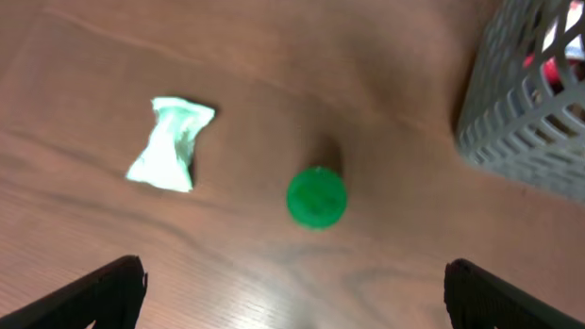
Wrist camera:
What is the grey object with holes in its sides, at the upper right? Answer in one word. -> Basket
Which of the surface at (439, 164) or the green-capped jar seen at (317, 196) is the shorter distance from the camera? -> the green-capped jar seen at (317, 196)
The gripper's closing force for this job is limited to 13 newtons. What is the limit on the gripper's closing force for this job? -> The closing force is limited to 13 newtons.
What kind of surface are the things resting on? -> They are on a brown, wood-look surface.
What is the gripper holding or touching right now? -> Nothing
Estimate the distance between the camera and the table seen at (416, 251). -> roughly 0.384 meters
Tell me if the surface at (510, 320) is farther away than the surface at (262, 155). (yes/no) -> no
